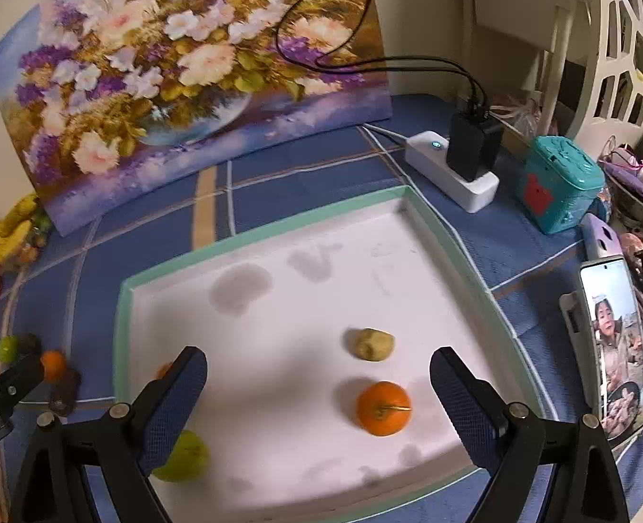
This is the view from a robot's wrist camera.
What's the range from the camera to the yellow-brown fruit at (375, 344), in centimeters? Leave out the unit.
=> 18.6
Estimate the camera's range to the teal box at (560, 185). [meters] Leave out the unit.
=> 0.203
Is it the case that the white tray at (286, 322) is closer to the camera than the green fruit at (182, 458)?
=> No
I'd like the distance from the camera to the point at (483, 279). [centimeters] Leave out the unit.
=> 23.0
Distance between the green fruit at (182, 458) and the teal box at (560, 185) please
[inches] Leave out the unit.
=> 15.1
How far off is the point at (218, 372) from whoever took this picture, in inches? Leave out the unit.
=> 8.2
